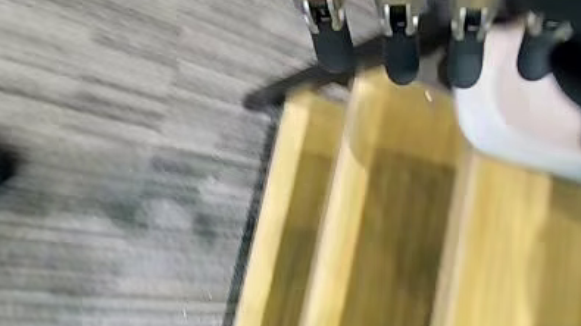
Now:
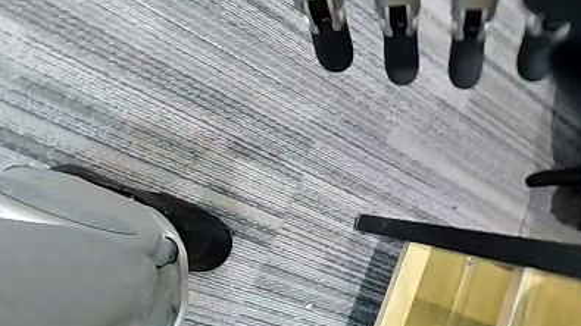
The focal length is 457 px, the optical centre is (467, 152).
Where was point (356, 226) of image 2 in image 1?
[244, 106]
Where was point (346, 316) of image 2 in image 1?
[251, 186]
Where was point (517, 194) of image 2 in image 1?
hidden
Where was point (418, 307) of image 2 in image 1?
[308, 159]
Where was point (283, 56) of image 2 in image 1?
out of view
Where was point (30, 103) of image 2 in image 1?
out of view
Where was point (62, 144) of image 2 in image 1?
out of view
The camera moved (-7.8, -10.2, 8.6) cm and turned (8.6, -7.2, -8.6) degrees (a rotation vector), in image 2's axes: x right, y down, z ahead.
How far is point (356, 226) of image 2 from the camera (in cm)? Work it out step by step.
Match in image 1: (244, 106)
Lens distortion: small
Corrected for the turn = (244, 106) rotated by (-8.6, 7.2, 8.6) degrees = (316, 148)
Parallax in y = 148 - 226 = -78 px
Pixels from centre = 148 - 152 = -4 px
Depth = (focal length * move down - pixels from centre * move ahead) / parallax = (457 * (-10.2) - (-4) * 8.6) / (-78) = (-4661.4 - (-34.4)) / (-78) = -4627 / (-78) = 59.3 cm
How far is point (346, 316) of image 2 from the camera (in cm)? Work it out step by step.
Match in image 1: (251, 186)
Lens distortion: small
Corrected for the turn = (251, 186) rotated by (-8.6, 7.2, 8.6) degrees = (307, 225)
Parallax in y = 225 - 316 = -91 px
Pixels from centre = 225 - 152 = 73 px
Depth = (focal length * move down - pixels from centre * move ahead) / parallax = (457 * (-10.2) - 73 * 8.6) / (-91) = (-4661.4 - 627.8) / (-91) = -5289.2 / (-91) = 58.1 cm
